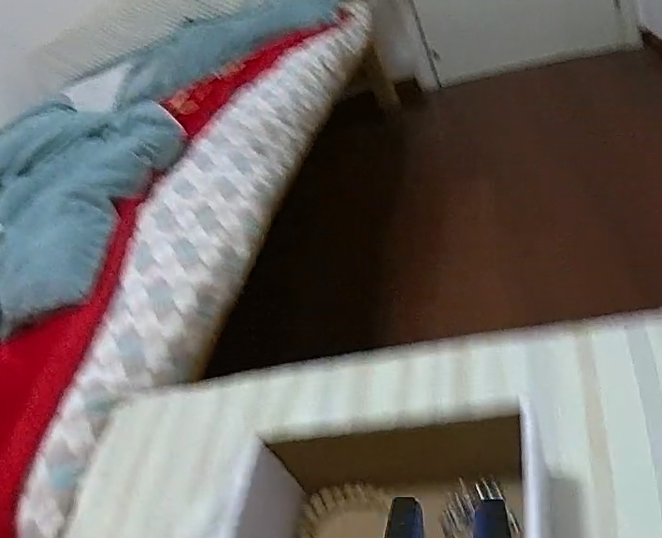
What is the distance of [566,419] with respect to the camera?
0.348 m

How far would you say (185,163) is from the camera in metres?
0.999

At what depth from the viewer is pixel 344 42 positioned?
1572 millimetres

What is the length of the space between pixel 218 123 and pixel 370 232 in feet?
1.751

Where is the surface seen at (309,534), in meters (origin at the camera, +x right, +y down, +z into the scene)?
(-0.019, 0.174, 0.356)

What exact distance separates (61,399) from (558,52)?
217.6 centimetres

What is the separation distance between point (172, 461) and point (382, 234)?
1078 millimetres

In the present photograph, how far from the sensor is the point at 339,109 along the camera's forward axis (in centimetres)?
238.2

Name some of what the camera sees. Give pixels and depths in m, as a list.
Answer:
- box (254, 509): 0.329 m

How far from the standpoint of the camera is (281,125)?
3.749 feet

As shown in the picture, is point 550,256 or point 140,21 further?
point 140,21

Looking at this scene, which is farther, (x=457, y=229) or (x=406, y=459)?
(x=457, y=229)

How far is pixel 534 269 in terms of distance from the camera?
1.151 meters

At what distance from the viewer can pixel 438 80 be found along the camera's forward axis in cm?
226.1

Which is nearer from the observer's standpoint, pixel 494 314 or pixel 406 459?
pixel 406 459

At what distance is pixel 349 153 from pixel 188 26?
0.855 m

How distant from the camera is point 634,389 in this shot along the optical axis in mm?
343

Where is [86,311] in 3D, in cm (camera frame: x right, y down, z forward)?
(-31.5, 4.2, 69.2)
